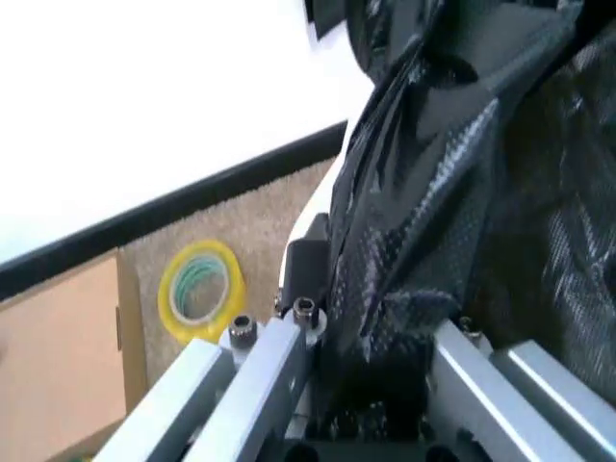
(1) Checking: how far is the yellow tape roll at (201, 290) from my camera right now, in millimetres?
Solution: 492
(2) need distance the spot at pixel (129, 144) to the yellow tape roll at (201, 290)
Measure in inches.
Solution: 7.5
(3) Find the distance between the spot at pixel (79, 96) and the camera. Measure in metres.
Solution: 0.380
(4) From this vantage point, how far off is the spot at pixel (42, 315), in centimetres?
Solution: 43.2
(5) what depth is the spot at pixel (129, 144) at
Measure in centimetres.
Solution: 44.2
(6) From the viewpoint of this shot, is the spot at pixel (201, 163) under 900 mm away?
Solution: Yes
